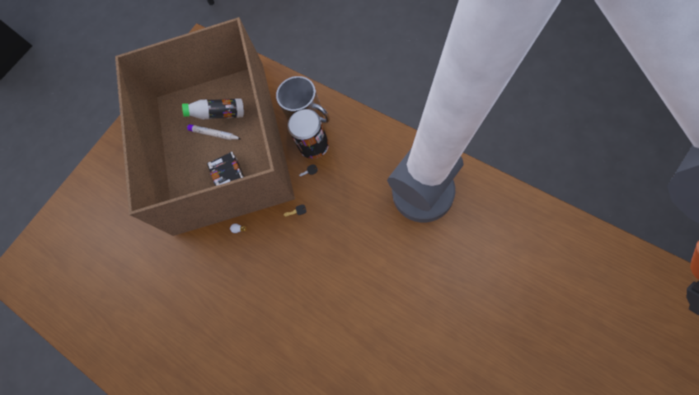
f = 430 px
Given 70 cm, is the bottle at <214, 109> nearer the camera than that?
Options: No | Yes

No

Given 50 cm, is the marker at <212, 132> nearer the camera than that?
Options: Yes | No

No

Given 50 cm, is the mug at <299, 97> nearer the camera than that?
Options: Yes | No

No

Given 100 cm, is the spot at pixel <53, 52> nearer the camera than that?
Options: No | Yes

No

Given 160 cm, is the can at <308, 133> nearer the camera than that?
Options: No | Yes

Yes

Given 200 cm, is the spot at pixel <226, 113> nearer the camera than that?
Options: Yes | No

Yes

